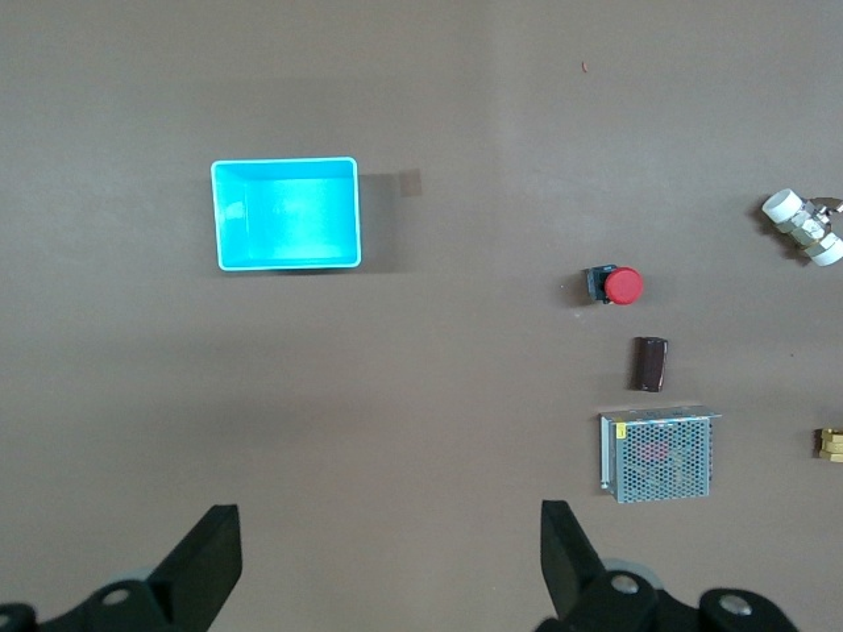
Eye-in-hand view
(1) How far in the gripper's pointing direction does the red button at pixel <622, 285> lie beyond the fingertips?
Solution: 14.2 inches
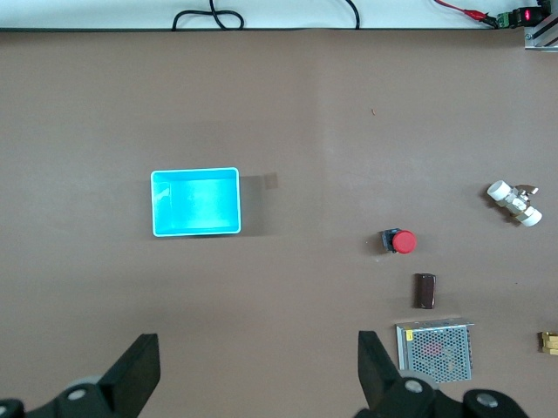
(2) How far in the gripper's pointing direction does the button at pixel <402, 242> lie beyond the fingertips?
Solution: 15.2 inches
